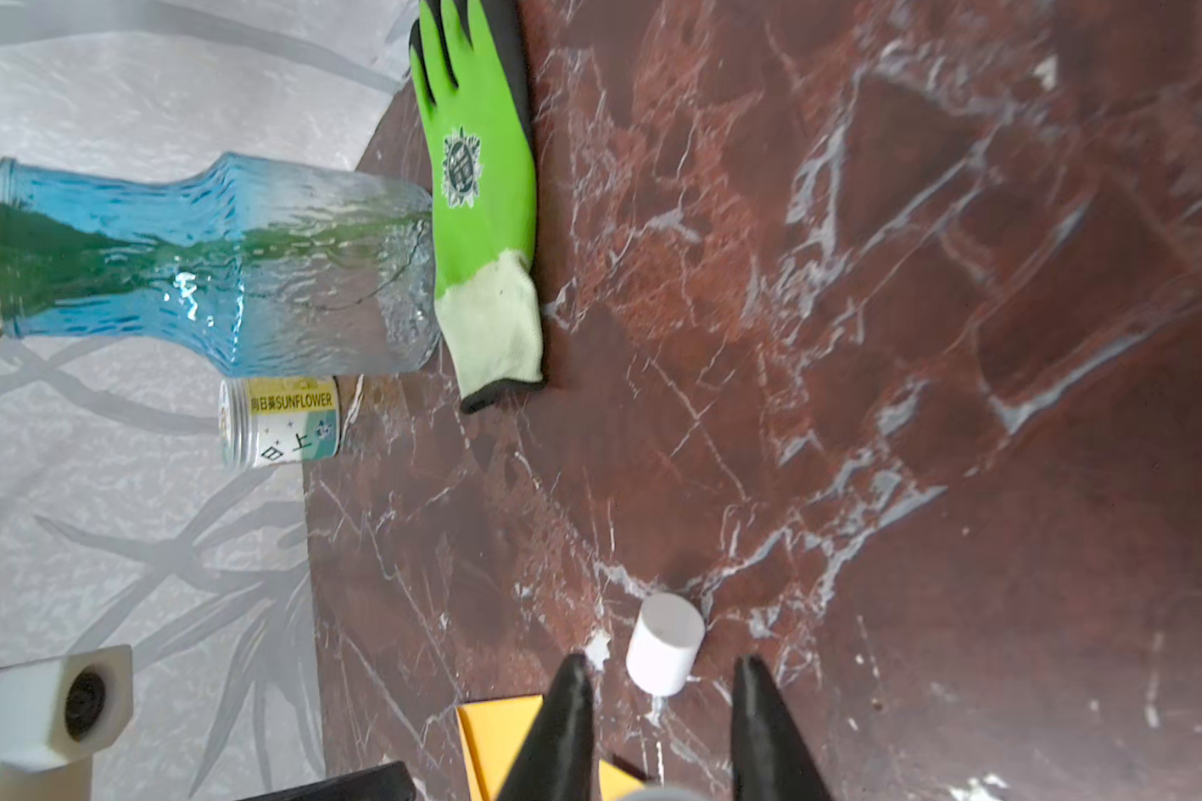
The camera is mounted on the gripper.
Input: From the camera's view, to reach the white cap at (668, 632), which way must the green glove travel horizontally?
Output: right
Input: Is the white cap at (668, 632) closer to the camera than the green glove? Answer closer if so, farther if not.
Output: closer
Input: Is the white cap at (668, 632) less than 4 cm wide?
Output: yes
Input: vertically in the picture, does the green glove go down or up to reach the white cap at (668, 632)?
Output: down
